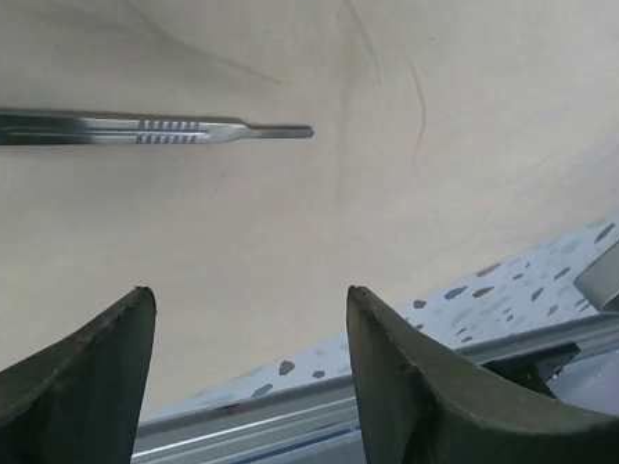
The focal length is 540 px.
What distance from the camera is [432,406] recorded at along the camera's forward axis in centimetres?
7.6

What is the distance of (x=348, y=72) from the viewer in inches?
7.40

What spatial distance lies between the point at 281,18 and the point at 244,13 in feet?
0.042

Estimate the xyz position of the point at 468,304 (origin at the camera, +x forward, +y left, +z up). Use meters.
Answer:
(0.403, -0.116, -0.052)

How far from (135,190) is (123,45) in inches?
2.18

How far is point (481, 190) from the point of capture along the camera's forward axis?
0.938 ft

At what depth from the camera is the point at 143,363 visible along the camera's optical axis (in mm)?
131

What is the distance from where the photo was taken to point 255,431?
1.316ft

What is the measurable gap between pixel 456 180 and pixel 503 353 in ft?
1.041

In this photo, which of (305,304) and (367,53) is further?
(305,304)

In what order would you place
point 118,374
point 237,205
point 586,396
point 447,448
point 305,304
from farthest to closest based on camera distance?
point 586,396 > point 305,304 > point 237,205 > point 118,374 > point 447,448

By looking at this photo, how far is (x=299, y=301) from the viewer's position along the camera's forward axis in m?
0.288

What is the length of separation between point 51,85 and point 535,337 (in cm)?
51.4

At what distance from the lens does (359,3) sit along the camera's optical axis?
0.554 ft

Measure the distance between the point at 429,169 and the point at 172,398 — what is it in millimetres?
190

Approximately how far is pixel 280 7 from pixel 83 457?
129mm

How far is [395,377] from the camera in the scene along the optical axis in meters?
0.096

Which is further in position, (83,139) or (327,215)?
(327,215)

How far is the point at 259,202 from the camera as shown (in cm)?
21.8

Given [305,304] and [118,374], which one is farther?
[305,304]

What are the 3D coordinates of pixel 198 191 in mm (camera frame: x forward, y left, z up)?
(198, 41, 15)

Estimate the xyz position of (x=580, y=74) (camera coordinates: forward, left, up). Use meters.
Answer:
(0.248, -0.124, 0.072)

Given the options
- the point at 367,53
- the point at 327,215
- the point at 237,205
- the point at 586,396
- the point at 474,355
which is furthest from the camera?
the point at 586,396
